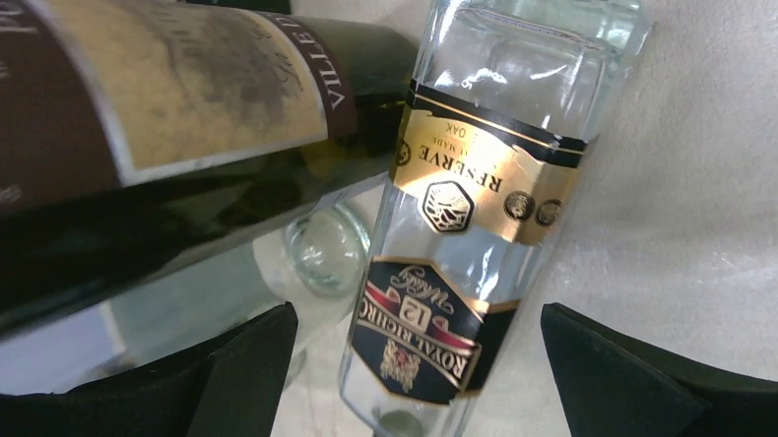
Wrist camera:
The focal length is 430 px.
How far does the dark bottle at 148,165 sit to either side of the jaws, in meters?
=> Best guess: 0.055 m left.
